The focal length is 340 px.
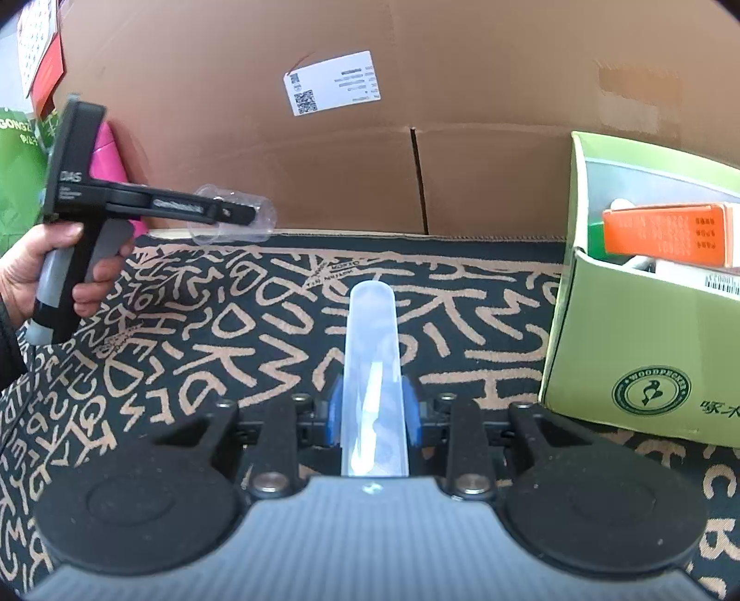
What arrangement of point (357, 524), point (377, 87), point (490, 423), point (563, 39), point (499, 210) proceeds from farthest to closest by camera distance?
point (499, 210)
point (377, 87)
point (563, 39)
point (490, 423)
point (357, 524)

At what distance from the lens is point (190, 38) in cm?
21.6

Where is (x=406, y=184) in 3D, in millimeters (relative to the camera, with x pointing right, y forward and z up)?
(29, 257, 89)

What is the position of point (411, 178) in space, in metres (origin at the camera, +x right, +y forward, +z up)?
(0.033, 0.253, 0.092)

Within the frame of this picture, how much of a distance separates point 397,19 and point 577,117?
136 mm

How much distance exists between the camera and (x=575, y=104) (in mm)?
168

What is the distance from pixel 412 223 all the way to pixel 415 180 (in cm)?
4.0

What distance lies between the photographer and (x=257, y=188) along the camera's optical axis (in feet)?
1.027

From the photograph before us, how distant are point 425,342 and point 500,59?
0.186 meters

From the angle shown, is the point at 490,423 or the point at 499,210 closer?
the point at 490,423

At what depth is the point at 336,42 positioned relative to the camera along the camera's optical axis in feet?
0.642

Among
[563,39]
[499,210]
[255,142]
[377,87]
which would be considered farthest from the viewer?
[255,142]

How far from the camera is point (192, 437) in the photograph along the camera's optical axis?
73 mm

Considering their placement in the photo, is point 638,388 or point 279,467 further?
point 638,388

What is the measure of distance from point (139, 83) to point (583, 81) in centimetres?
42.8

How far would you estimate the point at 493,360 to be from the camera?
0.164 m

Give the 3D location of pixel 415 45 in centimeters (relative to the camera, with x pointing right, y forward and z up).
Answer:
(3.1, 18.2, 16.8)

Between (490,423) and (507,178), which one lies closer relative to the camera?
(490,423)

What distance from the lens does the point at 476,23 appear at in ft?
0.516

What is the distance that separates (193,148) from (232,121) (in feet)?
0.235

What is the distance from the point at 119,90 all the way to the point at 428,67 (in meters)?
0.377

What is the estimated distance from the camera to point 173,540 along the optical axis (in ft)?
0.117

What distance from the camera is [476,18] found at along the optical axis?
154 mm
